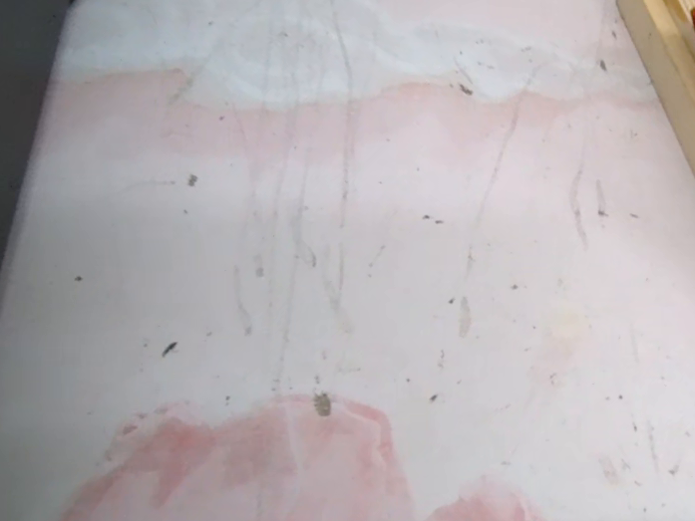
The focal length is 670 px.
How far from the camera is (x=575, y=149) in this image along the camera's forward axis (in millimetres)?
226

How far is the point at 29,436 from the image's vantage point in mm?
183

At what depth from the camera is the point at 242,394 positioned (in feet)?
0.600

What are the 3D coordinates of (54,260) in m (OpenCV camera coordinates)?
(-0.072, 0.002, 0.216)

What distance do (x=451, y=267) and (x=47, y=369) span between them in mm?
101

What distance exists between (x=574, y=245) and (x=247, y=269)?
0.094 meters

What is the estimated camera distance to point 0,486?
175 mm

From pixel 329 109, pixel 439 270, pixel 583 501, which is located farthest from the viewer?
pixel 329 109

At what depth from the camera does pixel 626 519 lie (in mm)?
145

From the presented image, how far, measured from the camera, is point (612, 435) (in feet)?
0.522

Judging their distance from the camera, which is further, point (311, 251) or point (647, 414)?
point (311, 251)

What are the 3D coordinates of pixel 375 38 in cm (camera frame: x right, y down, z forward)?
(1.4, -7.7, 27.4)

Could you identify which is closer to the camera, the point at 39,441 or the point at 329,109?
the point at 39,441

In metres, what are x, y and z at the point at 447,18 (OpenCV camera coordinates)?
(0.042, -0.089, 0.279)

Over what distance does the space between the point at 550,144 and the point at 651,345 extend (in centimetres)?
8.3

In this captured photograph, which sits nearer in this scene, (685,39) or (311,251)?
(311,251)

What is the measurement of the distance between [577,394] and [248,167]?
123mm

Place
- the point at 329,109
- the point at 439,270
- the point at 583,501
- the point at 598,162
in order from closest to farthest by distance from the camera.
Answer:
the point at 583,501, the point at 439,270, the point at 598,162, the point at 329,109

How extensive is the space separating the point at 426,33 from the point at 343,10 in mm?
33

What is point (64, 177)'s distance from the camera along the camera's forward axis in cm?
23.6

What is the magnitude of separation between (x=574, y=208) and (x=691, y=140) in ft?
0.163

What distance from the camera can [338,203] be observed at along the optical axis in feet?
0.723

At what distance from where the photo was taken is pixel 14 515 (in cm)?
17.1
